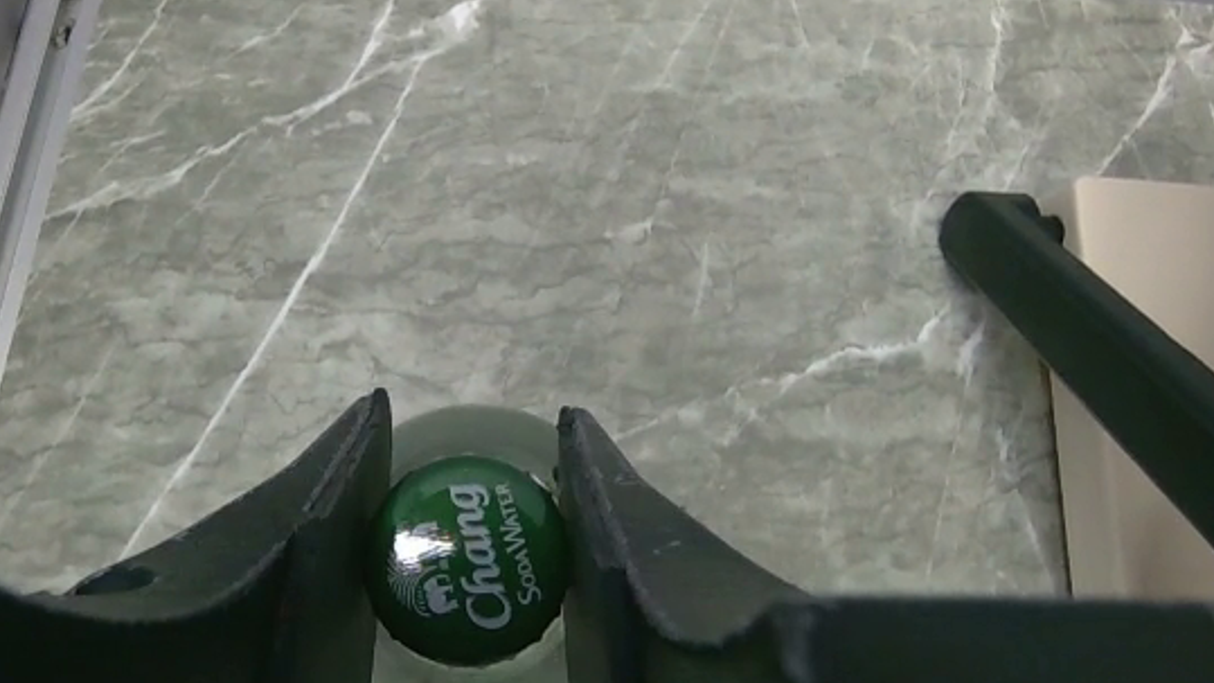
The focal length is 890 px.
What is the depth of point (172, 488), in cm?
27.8
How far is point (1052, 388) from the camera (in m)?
0.295
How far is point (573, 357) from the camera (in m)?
0.295
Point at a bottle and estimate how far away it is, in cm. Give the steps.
Position in the image: (465, 564)
Opposite edges: (368, 571), (568, 571)
Size in the image = 568 - 368 = 200 px
Real size ≈ 1.8 cm
Depth = focal length × real size / size in the image = 890 × 1.8 / 200 = 8.0 cm
